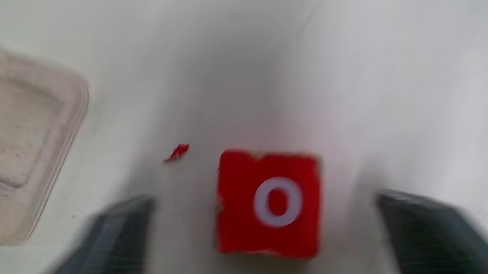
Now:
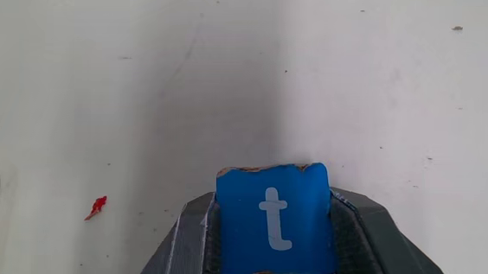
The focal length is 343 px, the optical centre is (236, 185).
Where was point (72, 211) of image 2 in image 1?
[153, 149]
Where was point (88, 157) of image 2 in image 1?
[180, 103]
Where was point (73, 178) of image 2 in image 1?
[161, 119]
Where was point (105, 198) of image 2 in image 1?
[187, 146]
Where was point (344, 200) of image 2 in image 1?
on the gripper
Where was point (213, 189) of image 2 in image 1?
hidden
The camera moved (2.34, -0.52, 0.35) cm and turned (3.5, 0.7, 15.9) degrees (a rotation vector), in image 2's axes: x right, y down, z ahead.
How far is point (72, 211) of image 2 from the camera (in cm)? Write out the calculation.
In image 1: (153, 149)
Lens distortion: small
Corrected for the turn = (153, 149) rotated by (-3.5, -0.7, -15.9) degrees = (145, 194)
Disparity in x = 145 - 72 = 73 px
Pixels from centre = 145 - 236 = -91 px
Depth = (focal length · move right - pixels from centre · move ahead) / disparity = (343 · 2.34 - (-91) · 0.35) / 73 = (802.62 - (-31.85)) / 73 = 834.47 / 73 = 11.4 cm
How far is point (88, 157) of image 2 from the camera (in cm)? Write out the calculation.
In image 1: (180, 103)
Lens distortion: small
Corrected for the turn = (180, 103) rotated by (-3.5, -0.7, -15.9) degrees = (159, 143)
Disparity in x = 159 - 88 = 71 px
Pixels from centre = 159 - 236 = -77 px
Depth = (focal length · move right - pixels from centre · move ahead) / disparity = (343 · 2.34 - (-77) · 0.35) / 71 = (802.62 - (-26.95)) / 71 = 829.57 / 71 = 11.7 cm
